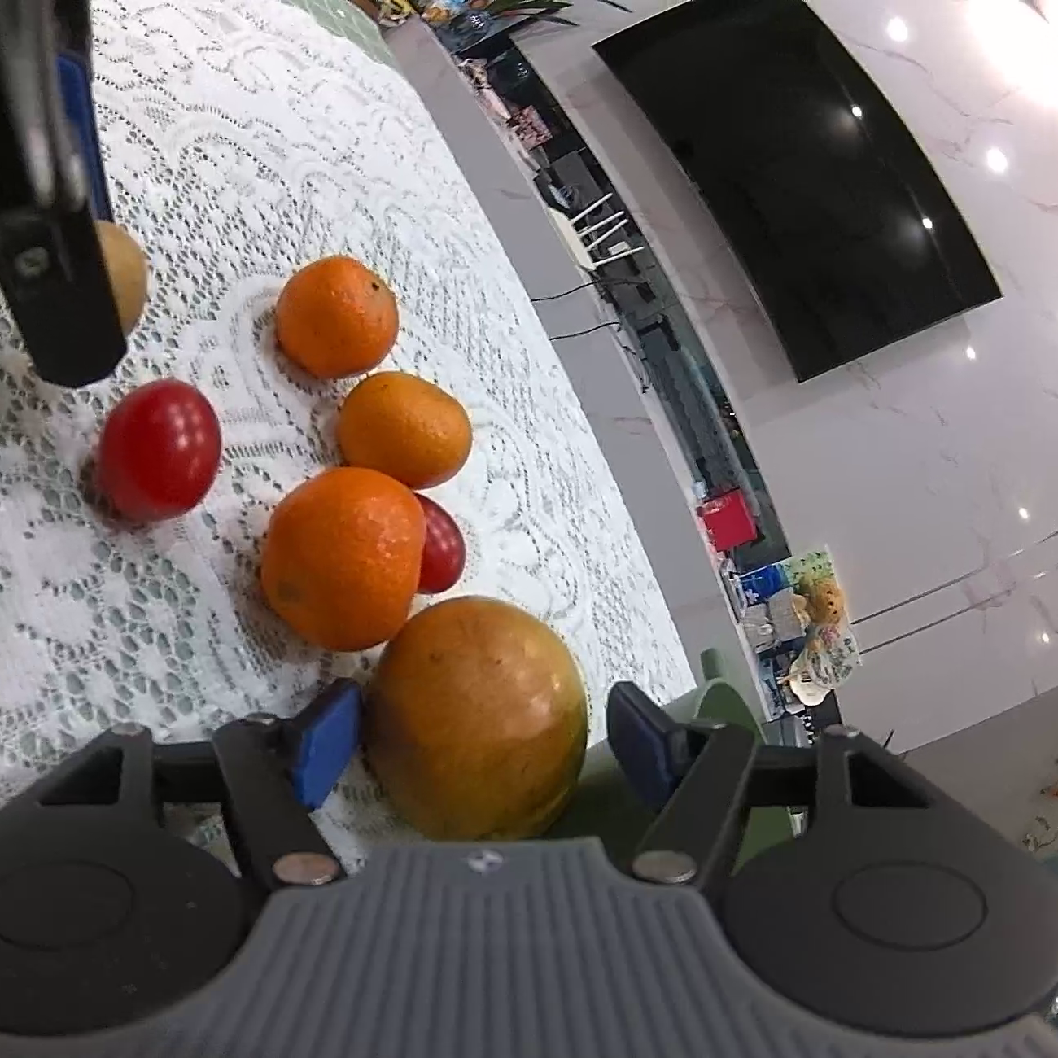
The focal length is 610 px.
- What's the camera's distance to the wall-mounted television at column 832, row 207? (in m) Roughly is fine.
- 1.26 m
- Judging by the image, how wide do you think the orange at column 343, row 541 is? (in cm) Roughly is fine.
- 4 cm
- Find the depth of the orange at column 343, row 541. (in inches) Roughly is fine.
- 5 in
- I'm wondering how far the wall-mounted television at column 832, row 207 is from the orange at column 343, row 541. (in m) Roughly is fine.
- 1.73 m
